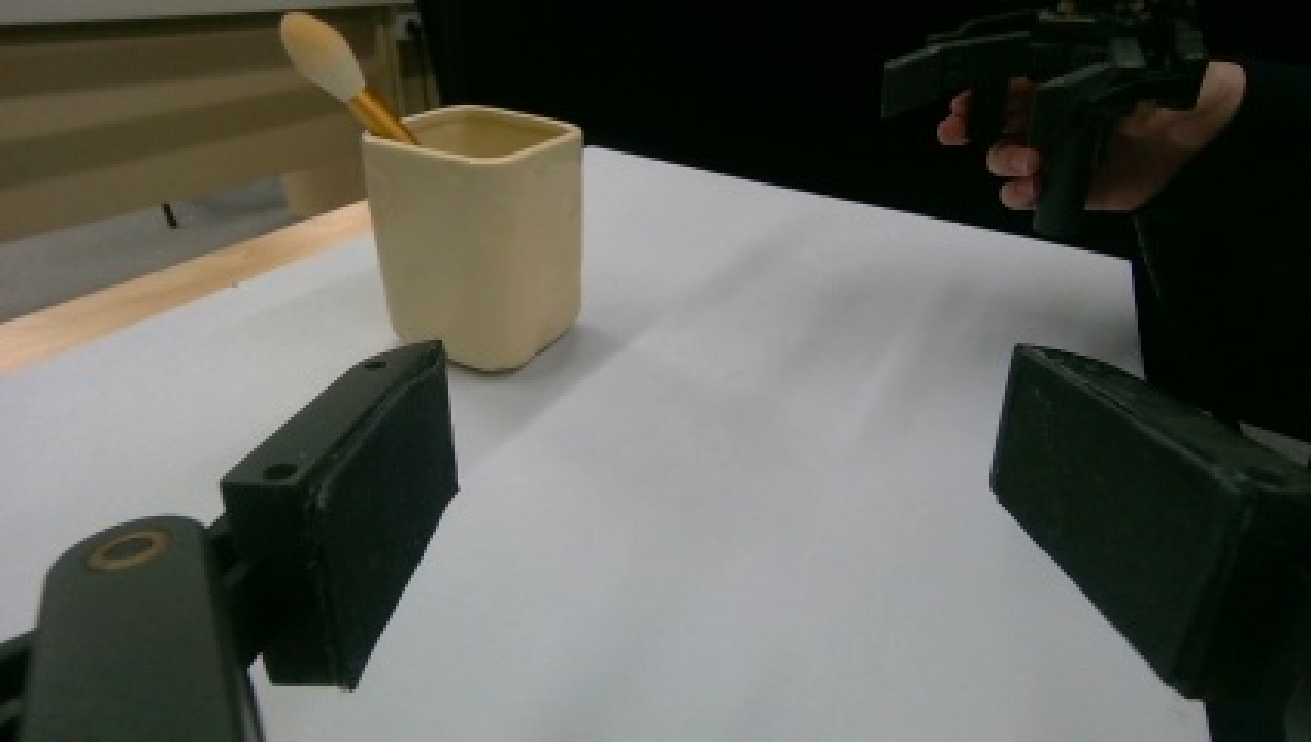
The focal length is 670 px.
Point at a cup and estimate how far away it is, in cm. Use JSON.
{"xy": [474, 193], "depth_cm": 28.5}
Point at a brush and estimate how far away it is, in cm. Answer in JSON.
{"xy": [316, 47], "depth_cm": 27.6}
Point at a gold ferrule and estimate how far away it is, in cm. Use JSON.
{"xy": [366, 103], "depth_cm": 29.4}
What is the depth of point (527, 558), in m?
0.248
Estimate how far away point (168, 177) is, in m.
1.690
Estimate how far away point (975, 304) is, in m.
0.436
